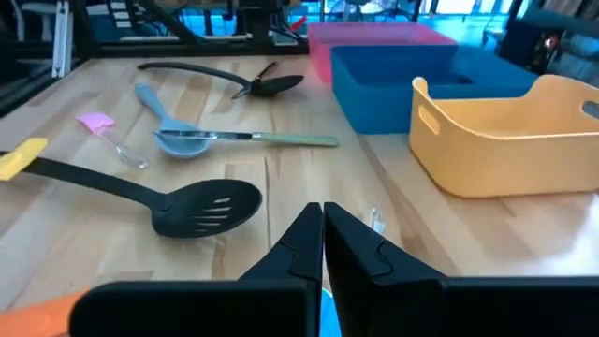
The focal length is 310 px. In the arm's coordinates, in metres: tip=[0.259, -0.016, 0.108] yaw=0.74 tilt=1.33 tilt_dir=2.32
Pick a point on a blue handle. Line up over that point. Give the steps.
Blue handle: pixel (146, 95)
Spot straight below the gripper: below the image
Offset right in the image ≈ -0.246 m
Offset up in the image ≈ 0.364 m
Image right, in the arm's axes = (cos(yaw), sin(yaw)) = (cos(0.74), sin(0.74)) = (0.738, 0.674)
Image up, in the arm's axes = (-sin(yaw), cos(yaw)) = (-0.674, 0.738)
Move = offset right × image right + offset up × image up = -0.246 × (0.738, 0.674) + 0.364 × (-0.674, 0.738) = (-0.427, 0.103) m
New position = tip + move = (0.259, -0.016) + (-0.427, 0.103) = (-0.168, 0.087) m
Length of the move = √((-0.427)² + 0.103²) = 0.439 m
Lined up before the move (within 0.02 m)? 0.439 ≥ 0.02, so no
